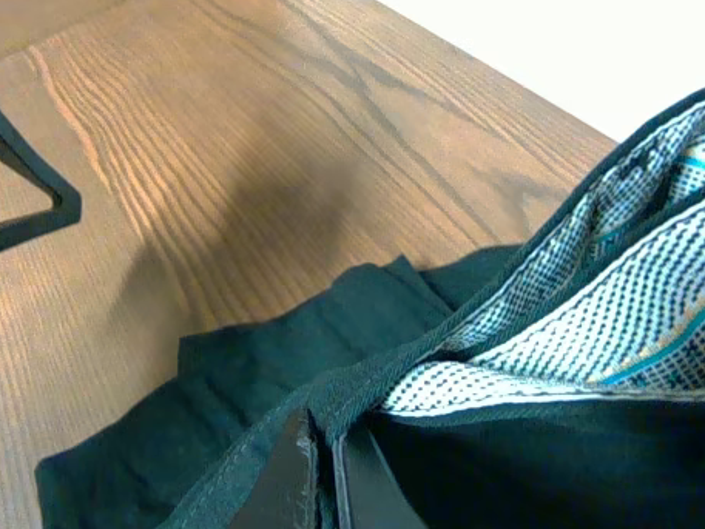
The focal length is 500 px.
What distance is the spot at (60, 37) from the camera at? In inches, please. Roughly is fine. 22 inches
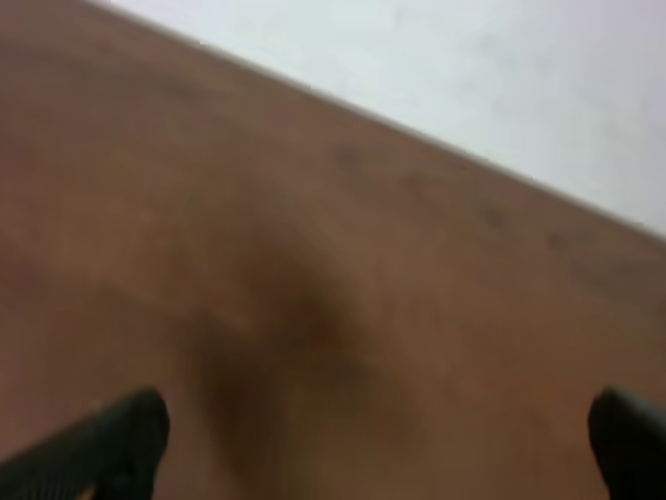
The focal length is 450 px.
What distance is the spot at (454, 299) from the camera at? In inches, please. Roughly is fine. 18 inches
